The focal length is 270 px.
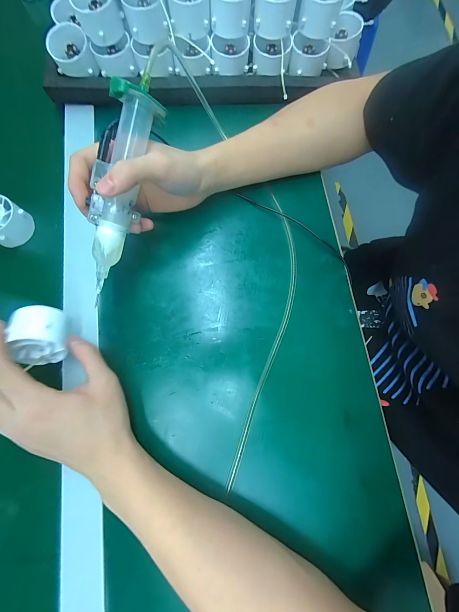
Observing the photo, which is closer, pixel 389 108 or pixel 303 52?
pixel 389 108

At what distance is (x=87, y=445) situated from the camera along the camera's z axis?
228mm

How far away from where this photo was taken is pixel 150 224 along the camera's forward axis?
276 mm

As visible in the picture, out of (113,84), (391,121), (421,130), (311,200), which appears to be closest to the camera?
(113,84)

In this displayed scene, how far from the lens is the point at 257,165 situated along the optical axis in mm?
309

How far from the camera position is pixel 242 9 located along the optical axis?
32.2cm

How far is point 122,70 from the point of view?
0.35 meters

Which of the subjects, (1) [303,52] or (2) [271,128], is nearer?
(2) [271,128]

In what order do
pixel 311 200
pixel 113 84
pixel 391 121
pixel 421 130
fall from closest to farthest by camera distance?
1. pixel 113 84
2. pixel 421 130
3. pixel 391 121
4. pixel 311 200

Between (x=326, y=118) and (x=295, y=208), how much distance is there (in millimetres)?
102

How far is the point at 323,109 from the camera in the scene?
1.014 ft

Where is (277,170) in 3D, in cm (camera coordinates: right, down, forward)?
(5.9, -16.6, 32.7)

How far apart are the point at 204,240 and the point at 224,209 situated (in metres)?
0.05

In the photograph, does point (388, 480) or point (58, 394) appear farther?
point (388, 480)

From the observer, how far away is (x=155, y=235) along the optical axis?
323mm

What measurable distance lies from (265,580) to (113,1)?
1.948 feet

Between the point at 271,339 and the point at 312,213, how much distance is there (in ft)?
0.57

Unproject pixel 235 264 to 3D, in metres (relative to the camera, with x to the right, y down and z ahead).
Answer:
(0.007, -0.051, 0.329)

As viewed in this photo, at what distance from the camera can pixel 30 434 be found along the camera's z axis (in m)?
0.21

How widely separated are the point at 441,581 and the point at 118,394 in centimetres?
30.5

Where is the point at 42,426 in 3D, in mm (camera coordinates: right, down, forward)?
(-150, 97, 215)

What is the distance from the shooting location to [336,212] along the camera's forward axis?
1179 millimetres

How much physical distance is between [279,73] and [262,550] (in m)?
0.54
